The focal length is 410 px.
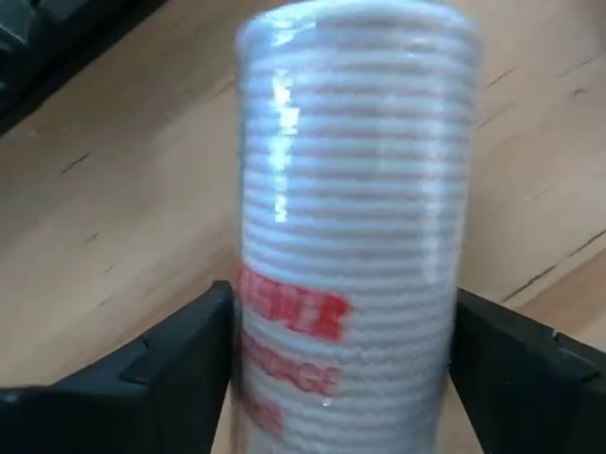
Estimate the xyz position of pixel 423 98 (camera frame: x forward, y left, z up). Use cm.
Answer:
(7.4, -2.2, 2.3)

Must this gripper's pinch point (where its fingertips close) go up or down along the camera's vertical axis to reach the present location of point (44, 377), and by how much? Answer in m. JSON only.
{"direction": "down", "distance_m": 0.027}

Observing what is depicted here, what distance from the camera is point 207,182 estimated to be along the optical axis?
11.3 cm

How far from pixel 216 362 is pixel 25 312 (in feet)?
0.235

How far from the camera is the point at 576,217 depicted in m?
0.111

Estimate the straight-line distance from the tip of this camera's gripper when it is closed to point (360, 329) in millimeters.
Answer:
32

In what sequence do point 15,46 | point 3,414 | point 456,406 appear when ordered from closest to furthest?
point 3,414 < point 15,46 < point 456,406

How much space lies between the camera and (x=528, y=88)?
106mm

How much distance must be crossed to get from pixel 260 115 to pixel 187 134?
0.127ft

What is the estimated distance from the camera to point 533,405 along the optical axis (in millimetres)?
68

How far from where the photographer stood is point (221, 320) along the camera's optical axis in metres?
0.089

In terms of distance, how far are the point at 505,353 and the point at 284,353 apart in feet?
0.136

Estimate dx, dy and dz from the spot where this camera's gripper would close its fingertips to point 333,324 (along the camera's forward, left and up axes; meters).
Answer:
(-0.032, 0.005, 0.001)

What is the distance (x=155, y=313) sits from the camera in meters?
0.119

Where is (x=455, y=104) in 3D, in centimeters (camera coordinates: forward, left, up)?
(7.8, -2.9, 2.3)

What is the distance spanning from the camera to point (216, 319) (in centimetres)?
8.7

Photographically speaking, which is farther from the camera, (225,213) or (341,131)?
(225,213)

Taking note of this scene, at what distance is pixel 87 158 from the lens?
113 mm

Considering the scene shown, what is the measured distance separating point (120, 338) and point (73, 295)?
1.8cm

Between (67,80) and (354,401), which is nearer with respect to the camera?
(354,401)

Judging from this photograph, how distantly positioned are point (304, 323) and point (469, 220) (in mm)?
60

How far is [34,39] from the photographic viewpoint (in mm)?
98

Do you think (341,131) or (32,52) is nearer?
(341,131)

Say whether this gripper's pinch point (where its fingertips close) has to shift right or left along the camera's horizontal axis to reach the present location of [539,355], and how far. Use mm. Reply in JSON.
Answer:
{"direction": "right", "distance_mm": 28}

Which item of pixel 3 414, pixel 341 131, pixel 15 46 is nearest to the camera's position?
pixel 3 414

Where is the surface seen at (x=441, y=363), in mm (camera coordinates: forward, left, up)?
(86, -29, -29)
